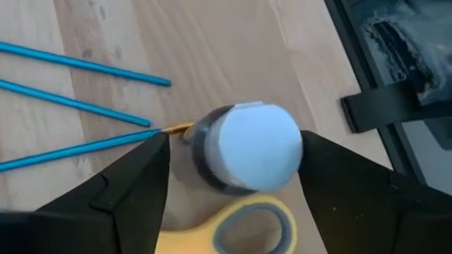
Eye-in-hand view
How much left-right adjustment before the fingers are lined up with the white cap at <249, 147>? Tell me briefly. About 0.005 metres to the right.
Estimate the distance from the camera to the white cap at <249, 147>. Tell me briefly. Approximately 0.095 metres.
